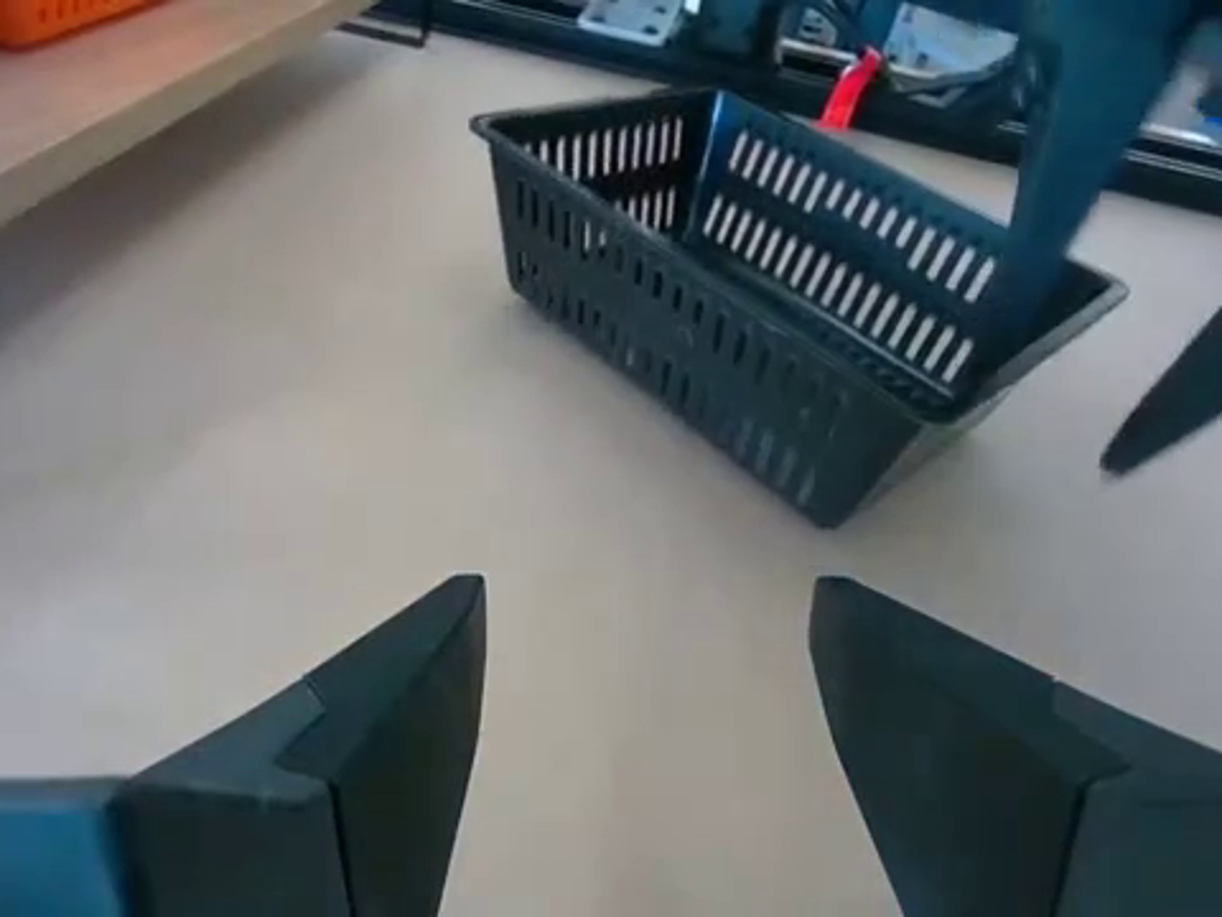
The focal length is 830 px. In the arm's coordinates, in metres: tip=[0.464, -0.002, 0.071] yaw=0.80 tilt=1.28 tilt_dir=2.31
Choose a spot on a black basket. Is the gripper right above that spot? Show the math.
Black basket: pixel (742, 258)
Going straight down, the gripper lands at: (554, 893)
Error right in the picture ≈ 0.066 m
Error up in the picture ≈ 0.242 m
Picture right, in the arm's axes = (cos(yaw), sin(yaw)) = (cos(0.80), sin(0.80)) = (0.697, 0.717)
Picture up, in the arm's axes = (-sin(yaw), cos(yaw)) = (-0.717, 0.697)
Move = error right × picture right + error up × picture up = 0.066 × (0.697, 0.717) + 0.242 × (-0.717, 0.697) = (-0.128, 0.216) m
Goal = tip + move = (0.464, -0.002) + (-0.128, 0.216) = (0.336, 0.214) m
Distance to move = √((-0.128)² + 0.216²) = 0.251 m
Lined up (within 0.02 m)? 0.251 ≥ 0.02, so no
